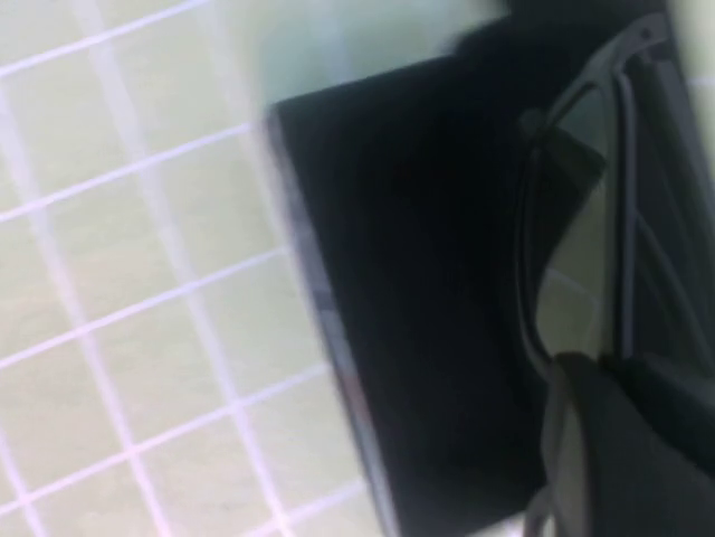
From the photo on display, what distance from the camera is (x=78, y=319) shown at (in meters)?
0.243

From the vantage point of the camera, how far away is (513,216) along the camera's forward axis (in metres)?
0.238

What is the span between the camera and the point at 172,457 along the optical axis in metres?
0.247

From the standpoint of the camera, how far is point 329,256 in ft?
0.787

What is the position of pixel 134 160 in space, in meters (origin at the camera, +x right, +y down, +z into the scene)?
(-0.079, -0.044, 0.246)

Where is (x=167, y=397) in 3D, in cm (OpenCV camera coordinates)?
(-6.8, 4.2, 24.7)

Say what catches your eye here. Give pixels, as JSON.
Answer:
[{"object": "glasses", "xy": [581, 214]}]

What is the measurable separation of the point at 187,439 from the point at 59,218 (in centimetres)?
9.1

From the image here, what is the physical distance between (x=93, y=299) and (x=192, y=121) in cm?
7.3

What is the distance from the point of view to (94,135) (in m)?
0.245

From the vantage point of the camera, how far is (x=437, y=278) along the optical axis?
0.241 m

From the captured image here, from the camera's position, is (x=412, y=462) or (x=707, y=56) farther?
(x=707, y=56)

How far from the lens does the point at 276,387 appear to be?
0.825ft

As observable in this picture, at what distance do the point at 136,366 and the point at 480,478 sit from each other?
0.424ft

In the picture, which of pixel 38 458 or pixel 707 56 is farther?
pixel 707 56

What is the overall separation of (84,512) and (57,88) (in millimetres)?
152

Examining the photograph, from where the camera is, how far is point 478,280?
240 mm
